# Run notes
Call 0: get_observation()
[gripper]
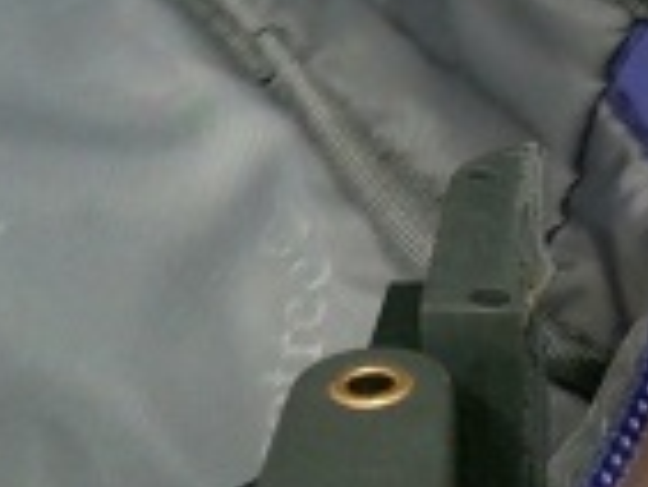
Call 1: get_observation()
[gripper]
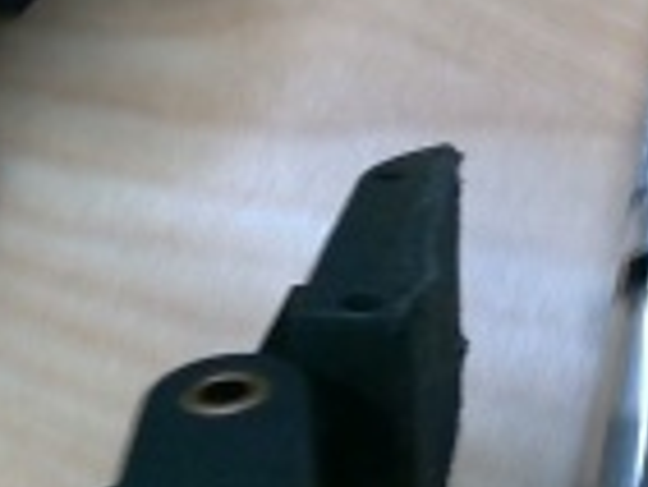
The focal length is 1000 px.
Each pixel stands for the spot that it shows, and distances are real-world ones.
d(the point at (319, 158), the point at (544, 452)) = 2.1in
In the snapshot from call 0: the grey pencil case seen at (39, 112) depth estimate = 6.0in
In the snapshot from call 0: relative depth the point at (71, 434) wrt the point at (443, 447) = 1.9in
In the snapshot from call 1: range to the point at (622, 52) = 5.8in
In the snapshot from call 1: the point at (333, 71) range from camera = 6.1in
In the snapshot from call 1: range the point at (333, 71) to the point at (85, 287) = 1.9in
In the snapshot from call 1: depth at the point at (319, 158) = 5.8in
